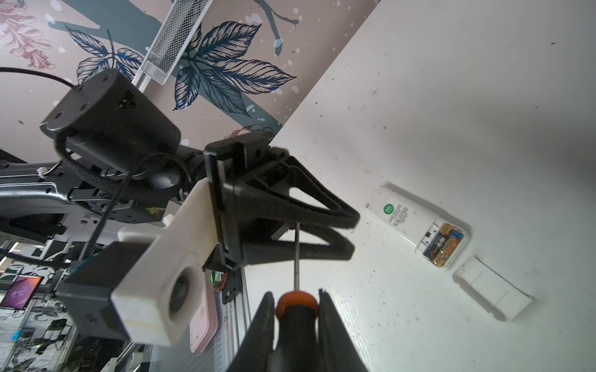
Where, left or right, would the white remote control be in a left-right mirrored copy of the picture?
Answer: left
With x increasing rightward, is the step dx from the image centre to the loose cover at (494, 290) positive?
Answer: yes
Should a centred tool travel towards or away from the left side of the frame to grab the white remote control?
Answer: away from
